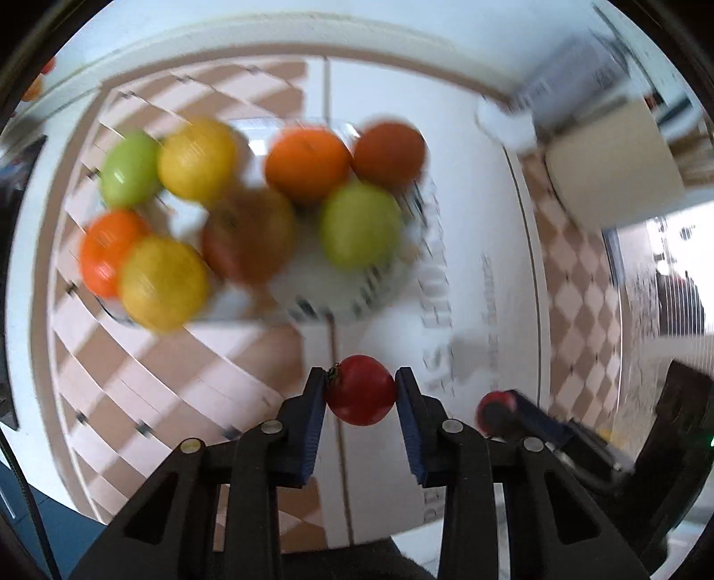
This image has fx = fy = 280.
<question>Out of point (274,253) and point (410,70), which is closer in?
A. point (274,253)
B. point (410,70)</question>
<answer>A</answer>
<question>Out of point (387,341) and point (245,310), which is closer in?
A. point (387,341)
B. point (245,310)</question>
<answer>B</answer>
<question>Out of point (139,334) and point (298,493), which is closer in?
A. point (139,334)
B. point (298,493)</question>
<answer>A</answer>
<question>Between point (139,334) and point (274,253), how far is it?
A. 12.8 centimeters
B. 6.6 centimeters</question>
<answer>A</answer>
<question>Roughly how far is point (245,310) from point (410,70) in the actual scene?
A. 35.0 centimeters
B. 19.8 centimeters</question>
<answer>A</answer>
